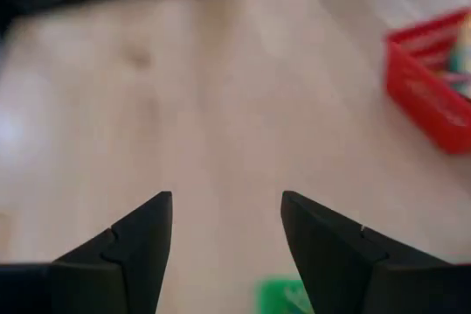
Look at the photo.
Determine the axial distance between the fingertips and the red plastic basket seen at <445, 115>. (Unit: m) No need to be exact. 0.12 m
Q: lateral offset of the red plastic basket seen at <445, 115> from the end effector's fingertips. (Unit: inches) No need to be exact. Right by 7 in
